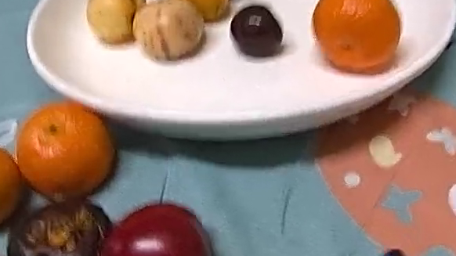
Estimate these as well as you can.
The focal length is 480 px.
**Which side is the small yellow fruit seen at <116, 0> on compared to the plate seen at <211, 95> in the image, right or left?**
left

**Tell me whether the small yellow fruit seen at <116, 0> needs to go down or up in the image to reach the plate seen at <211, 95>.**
down

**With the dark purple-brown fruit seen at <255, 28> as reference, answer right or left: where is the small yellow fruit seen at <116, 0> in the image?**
left

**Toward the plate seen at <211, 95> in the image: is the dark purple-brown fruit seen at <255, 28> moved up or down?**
down

